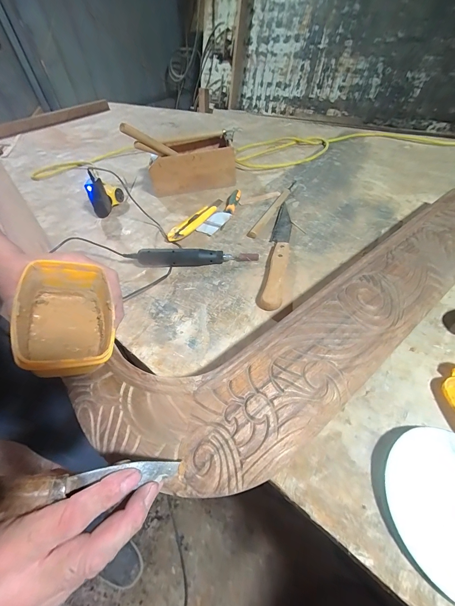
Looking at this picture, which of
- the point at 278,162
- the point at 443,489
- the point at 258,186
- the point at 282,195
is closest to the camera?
the point at 443,489

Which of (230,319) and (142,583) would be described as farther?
(142,583)

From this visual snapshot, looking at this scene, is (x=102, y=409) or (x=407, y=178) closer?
(x=102, y=409)

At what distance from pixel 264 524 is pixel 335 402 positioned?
861 millimetres

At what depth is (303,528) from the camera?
82.2cm

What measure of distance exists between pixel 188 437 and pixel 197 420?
0.051 feet

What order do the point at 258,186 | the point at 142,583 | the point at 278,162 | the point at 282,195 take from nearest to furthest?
the point at 282,195, the point at 258,186, the point at 278,162, the point at 142,583

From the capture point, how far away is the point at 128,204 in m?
0.642

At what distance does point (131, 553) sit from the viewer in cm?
80.2

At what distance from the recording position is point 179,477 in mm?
220

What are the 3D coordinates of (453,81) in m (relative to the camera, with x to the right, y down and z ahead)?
(1.558, -1.532, 1.804)

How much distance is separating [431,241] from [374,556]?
385 mm

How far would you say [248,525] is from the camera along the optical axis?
85.7cm

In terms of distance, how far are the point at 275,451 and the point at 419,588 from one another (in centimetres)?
12.4

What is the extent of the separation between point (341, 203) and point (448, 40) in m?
2.236

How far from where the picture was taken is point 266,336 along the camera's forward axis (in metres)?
0.284

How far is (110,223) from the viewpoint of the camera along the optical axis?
1.908ft

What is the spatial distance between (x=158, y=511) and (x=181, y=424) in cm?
92.3

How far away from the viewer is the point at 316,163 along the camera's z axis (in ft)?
2.298

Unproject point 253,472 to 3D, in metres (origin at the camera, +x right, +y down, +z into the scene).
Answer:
(0.022, 0.143, 0.221)

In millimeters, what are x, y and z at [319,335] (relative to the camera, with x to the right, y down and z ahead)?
(100, 36, 285)

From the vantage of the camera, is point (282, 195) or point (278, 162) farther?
point (278, 162)

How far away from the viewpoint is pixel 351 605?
27.40 inches
